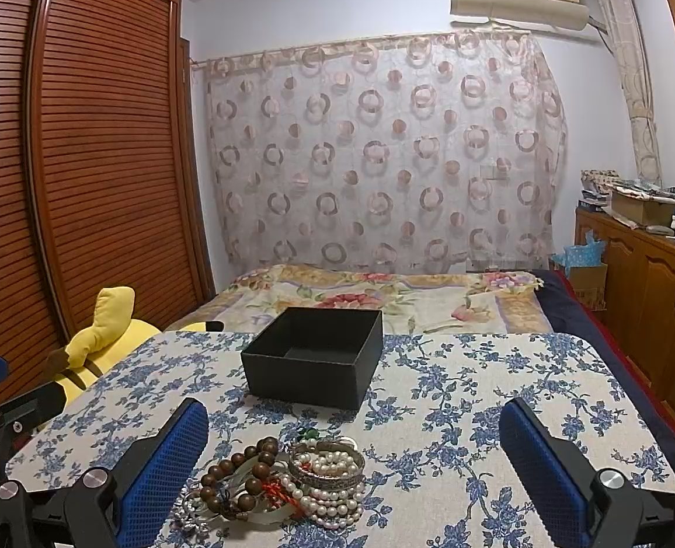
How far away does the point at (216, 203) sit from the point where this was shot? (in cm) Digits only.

239.0

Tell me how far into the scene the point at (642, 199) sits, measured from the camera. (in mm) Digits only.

1176

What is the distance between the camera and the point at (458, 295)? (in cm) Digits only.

132.6

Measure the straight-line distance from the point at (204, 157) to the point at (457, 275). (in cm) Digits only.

181.7

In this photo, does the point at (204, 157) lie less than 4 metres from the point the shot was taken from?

yep

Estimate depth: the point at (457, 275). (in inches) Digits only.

58.9

